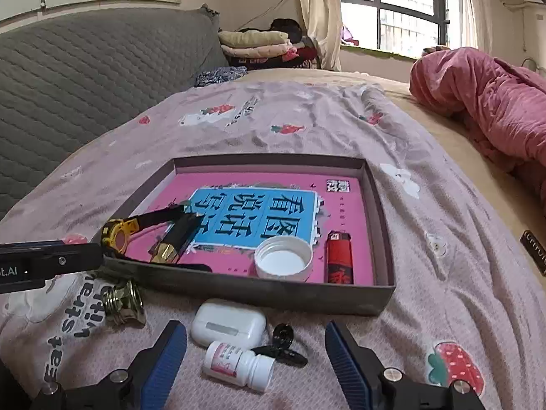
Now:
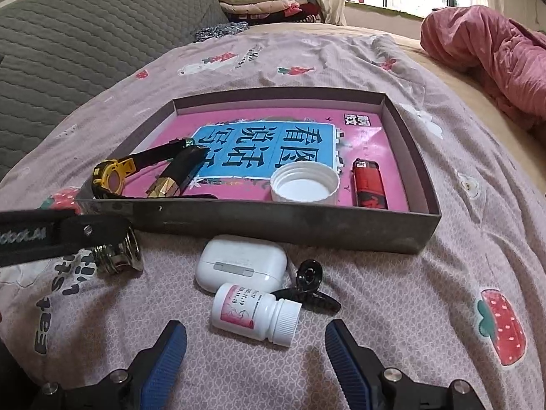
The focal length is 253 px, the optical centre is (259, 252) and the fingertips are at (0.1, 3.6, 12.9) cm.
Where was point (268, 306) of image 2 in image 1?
[248, 360]
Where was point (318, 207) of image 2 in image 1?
[292, 282]
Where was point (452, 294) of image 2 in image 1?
[407, 349]
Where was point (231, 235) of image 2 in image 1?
[221, 299]
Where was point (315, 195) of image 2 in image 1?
[292, 267]
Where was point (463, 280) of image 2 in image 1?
[415, 338]
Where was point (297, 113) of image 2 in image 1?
[284, 179]
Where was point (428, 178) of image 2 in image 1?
[390, 250]
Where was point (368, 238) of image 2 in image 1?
[334, 304]
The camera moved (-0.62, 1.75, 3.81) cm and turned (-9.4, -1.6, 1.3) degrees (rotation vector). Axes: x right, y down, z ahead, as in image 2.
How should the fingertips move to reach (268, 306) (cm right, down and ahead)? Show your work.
Same point in image 1: (248, 360)
Lens distortion: small
Without the rotation = (248, 360) rotated by (9.4, 1.6, -1.3) degrees = (257, 314)
Parallax in x = 257 - 268 = -11 px
Pixels from centre = 257 - 259 = -2 px
Depth = (focal length * move right - pixels from centre * move ahead) / parallax = (253 * (-0.62) - (-2) * 3.81) / (-11) = (-156.86 - (-7.62)) / (-11) = -149.24 / (-11) = 13.6 cm
Right of the camera = (x - centre x) * depth / focal length = (268 - 259) * 13.6 / 253 = 0.5 cm
Down from the camera = (y - centre y) * depth / focal length = (306 - 252) * 13.6 / 253 = 2.9 cm
Offset = (right, down, depth) - fingertips = (0.5, 2.9, 13.6) - (0.1, 3.6, 12.9) = (0.4, -0.7, 0.7) cm
Between the fingers? maybe
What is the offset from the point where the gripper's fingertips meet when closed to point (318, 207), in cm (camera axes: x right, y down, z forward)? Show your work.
Same point in image 1: (292, 282)
Lens distortion: small
Without the rotation = (292, 282) rotated by (9.4, 1.6, -1.3) degrees = (299, 240)
Parallax in y = 240 - 207 = 33 px
Pixels from centre = 240 - 252 = -12 px
Depth = (focal length * move down - pixels from centre * move ahead) / parallax = (253 * 1.75 - (-12) * 3.81) / 33 = (442.75 - (-45.72)) / 33 = 488.47 / 33 = 14.8 cm
Right of the camera: about 3.6 cm
Down from the camera: about -2.7 cm
Offset = (right, down, depth) - fingertips = (3.6, -2.7, 14.8) - (0.1, 3.6, 12.9) = (3.5, -6.3, 1.9) cm
Between the fingers? no
